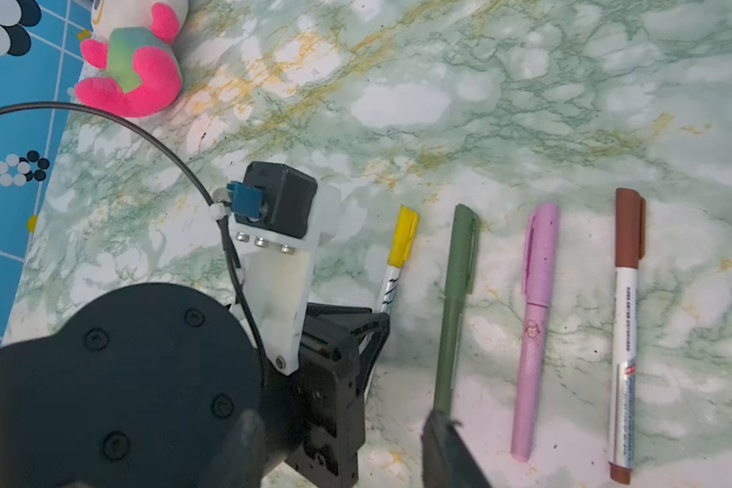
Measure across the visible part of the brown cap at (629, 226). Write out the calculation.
Physical span: about 4.0 cm
Opposite edges: (629, 267), (630, 190)
Span in the image = sqrt((630 - 629)^2 + (267 - 190)^2) = 77 px
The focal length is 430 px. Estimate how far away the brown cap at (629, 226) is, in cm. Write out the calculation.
Distance = focal length * physical span / span in the image = 430 * 4.0 / 77 = 22.3 cm
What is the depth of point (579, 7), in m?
0.295
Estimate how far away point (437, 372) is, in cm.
27.4
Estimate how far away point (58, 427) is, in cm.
10.8
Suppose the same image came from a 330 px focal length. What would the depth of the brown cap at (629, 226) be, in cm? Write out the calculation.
Distance = focal length * physical span / span in the image = 330 * 4.0 / 77 = 17.1 cm
